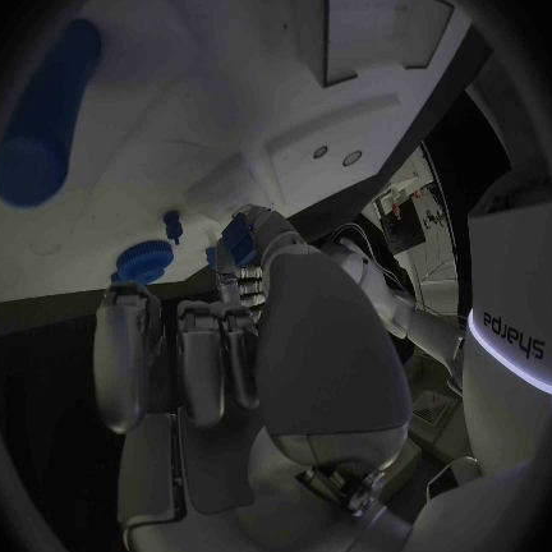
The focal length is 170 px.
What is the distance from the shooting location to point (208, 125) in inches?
2.87

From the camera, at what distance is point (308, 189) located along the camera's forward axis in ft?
0.62

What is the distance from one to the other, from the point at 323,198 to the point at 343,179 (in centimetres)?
6.9

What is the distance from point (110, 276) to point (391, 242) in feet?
6.55

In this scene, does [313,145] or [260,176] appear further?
[260,176]

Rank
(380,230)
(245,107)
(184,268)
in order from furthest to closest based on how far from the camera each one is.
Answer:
(380,230) → (184,268) → (245,107)

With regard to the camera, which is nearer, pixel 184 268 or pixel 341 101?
pixel 341 101

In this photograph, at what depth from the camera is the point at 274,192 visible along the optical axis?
6.82 inches

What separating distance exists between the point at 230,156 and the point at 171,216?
0.06 m

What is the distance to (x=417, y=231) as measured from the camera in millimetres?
1239

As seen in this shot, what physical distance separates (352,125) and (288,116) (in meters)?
0.05

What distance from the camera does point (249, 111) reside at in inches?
3.02

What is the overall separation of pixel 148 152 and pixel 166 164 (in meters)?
0.01

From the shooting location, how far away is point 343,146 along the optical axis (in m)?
0.13

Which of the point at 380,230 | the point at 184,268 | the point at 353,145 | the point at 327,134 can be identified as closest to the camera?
the point at 327,134

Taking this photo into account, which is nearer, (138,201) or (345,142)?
(138,201)

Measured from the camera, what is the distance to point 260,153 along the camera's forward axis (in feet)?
0.37

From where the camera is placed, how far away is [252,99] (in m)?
0.07

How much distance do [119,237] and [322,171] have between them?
19.0cm

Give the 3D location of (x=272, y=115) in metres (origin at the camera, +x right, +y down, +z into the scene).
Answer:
(-0.001, -0.076, 0.085)

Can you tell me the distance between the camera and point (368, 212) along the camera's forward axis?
1411 millimetres

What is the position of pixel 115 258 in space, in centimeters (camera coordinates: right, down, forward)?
(-15.3, -1.5, 12.1)

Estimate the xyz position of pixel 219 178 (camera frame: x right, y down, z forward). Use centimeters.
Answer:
(-3.8, -5.3, 10.6)
